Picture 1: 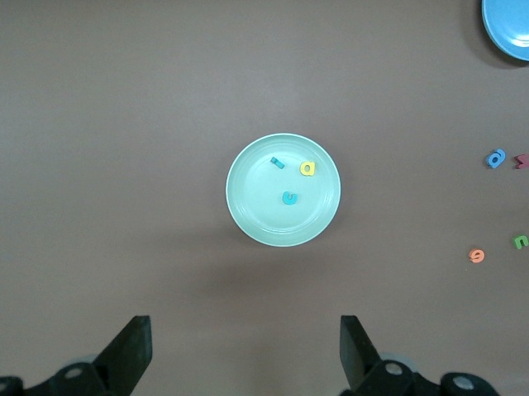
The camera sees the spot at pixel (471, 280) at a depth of 618 mm.
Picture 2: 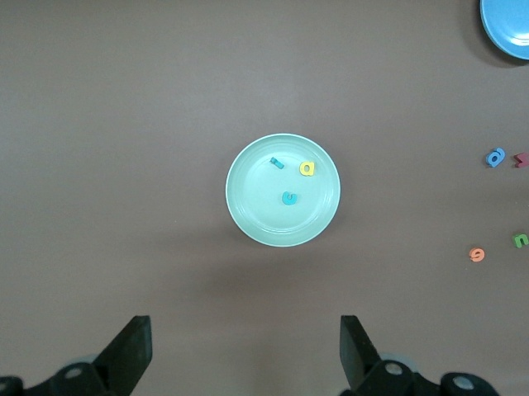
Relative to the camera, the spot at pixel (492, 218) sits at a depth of 601 mm.
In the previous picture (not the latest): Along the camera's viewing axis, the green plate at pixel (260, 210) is 572 mm out.
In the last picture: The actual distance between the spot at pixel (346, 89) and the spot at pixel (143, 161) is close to 374 mm.
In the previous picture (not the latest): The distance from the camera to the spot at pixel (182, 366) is 621 mm.
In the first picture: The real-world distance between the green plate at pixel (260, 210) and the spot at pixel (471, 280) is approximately 435 mm.
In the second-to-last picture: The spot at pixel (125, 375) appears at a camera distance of 122 mm.
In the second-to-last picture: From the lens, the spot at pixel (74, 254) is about 579 mm away.
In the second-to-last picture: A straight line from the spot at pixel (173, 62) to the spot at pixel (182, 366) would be 561 mm long.
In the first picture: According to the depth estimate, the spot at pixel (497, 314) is 631 mm from the camera.
